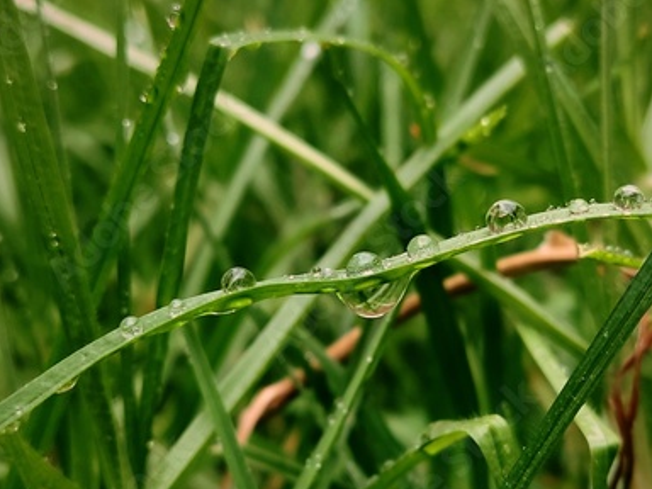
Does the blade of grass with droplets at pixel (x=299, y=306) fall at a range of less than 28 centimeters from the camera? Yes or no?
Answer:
yes
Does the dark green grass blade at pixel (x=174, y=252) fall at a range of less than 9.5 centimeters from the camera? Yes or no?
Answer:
no
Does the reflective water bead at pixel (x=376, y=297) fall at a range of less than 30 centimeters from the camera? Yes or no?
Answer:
yes
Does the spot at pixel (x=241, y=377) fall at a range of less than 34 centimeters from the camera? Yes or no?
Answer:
yes
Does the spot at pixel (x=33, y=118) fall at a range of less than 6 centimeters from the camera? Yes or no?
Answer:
no
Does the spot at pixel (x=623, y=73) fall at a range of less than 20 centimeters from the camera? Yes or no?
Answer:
yes
